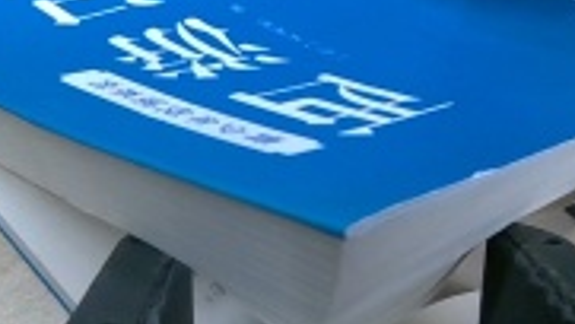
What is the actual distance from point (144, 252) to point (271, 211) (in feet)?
0.078

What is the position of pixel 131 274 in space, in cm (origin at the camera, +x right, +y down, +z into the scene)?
(-1.9, 1.4, 8.2)

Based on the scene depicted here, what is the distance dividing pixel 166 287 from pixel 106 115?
0.076 ft

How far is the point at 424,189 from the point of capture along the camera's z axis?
7.6 centimetres

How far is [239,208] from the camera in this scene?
74 mm

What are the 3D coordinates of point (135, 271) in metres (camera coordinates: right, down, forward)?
(-0.019, 0.013, 0.083)

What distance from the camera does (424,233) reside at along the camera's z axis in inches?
3.13

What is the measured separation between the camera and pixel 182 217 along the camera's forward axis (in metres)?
0.082

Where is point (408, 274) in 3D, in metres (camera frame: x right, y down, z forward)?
(0.015, 0.014, 0.084)

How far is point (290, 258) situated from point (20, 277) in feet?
0.318

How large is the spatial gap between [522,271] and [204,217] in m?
0.039

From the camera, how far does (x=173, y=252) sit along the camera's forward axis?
0.088 m

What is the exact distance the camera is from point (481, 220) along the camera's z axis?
0.289ft

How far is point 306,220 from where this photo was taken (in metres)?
0.070

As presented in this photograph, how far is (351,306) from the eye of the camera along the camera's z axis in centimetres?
8.0

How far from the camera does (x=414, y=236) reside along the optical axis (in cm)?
7.9
